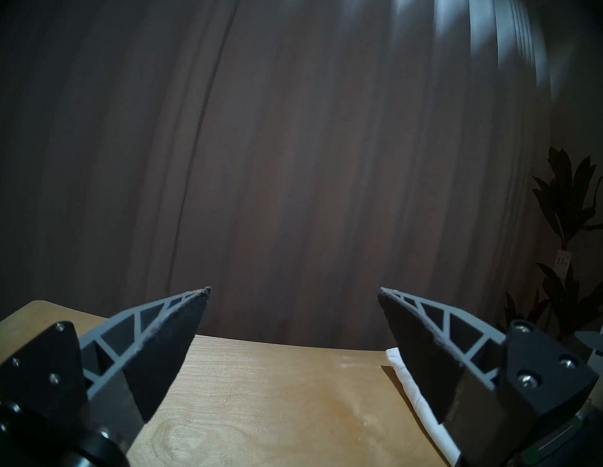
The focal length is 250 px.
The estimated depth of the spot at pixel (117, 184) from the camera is 75.9 cm.
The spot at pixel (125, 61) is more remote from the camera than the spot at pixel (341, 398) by 40.8 cm.
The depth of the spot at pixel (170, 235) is 81.5 cm.
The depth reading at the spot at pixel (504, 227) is 110.6 cm.
